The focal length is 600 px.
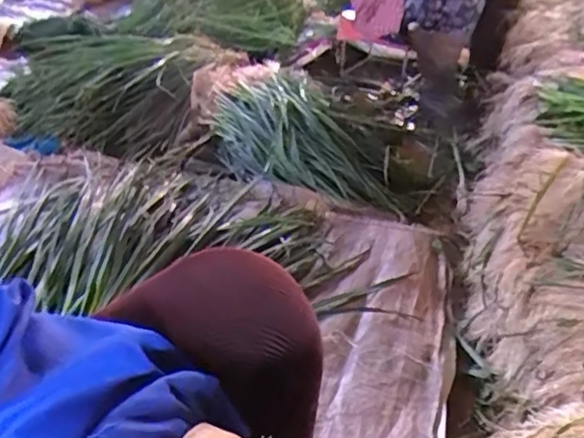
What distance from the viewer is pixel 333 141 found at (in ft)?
4.217

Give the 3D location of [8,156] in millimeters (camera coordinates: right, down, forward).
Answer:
(-625, -138, 1312)

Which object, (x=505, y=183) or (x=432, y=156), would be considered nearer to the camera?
(x=505, y=183)

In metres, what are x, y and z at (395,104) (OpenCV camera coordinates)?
(0.294, -0.325, 1.690)

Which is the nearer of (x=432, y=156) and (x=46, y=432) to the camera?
(x=46, y=432)

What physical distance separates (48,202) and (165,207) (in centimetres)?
25.0

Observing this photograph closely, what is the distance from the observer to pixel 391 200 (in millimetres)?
1217

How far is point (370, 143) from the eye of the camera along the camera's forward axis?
1.398 metres

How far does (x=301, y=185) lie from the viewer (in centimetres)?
123.8

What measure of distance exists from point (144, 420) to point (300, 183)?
3.154ft

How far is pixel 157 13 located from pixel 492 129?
4.073 ft

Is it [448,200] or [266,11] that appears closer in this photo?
[448,200]

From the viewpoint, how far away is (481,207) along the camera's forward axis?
1.216 metres

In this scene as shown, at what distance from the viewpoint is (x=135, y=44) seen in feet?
5.158

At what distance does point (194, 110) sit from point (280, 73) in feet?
0.773

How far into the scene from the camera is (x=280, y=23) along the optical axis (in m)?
1.877

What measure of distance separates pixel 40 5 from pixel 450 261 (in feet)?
5.975

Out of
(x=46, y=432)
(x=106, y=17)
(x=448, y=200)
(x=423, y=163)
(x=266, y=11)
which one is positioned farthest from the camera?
(x=106, y=17)

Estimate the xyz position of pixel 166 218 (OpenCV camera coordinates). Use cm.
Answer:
(-23.5, -0.1, 111.9)

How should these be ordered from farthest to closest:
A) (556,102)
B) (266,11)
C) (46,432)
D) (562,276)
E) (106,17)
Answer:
(106,17) > (266,11) > (556,102) > (562,276) > (46,432)

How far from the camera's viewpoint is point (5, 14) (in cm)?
204.9

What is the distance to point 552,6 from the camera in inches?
54.48

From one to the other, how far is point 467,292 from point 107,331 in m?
0.825
